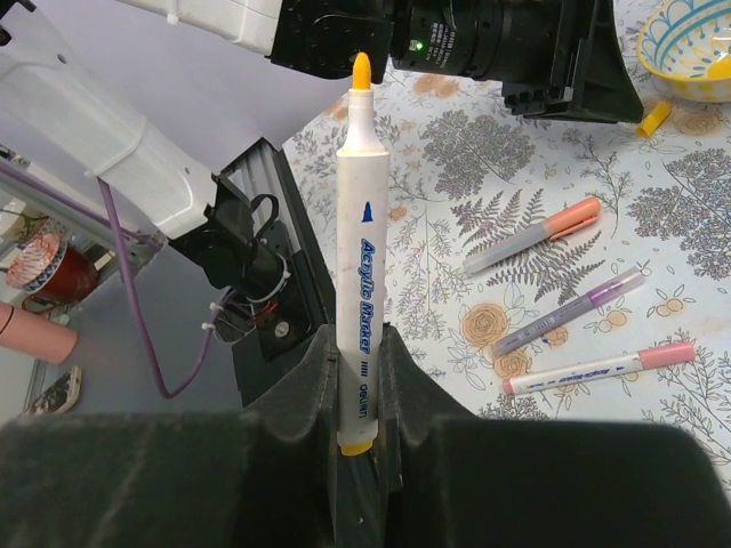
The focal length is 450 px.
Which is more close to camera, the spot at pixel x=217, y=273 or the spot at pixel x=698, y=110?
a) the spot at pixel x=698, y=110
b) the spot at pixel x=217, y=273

a

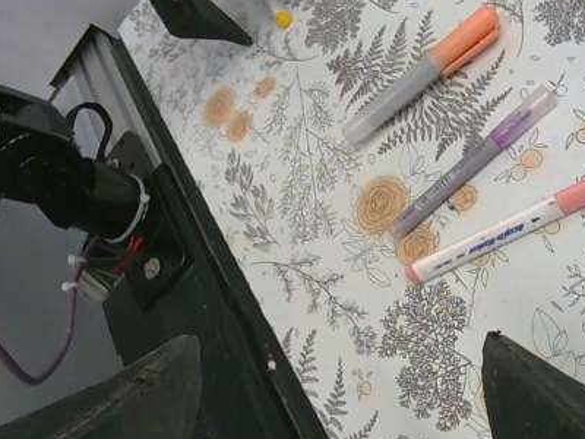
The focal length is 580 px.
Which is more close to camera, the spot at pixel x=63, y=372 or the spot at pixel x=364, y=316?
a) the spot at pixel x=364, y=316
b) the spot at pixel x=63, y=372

a

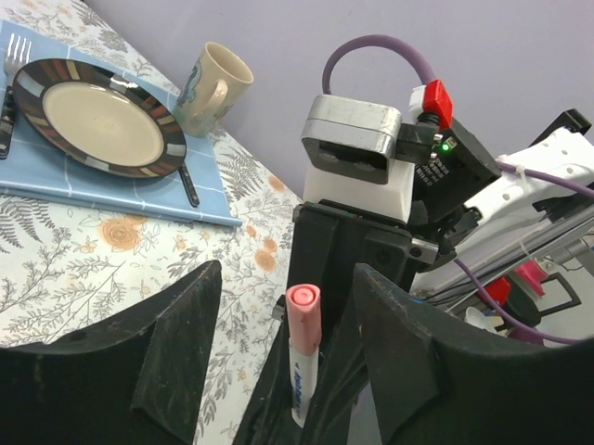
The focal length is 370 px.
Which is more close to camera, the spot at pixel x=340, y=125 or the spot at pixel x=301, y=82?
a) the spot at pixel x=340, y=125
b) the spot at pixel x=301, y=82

a

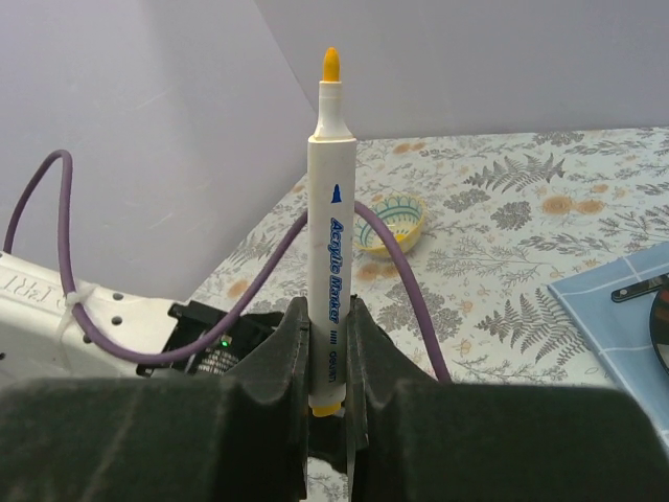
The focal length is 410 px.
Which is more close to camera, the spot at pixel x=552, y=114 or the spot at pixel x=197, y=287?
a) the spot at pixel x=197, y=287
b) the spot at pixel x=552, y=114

b

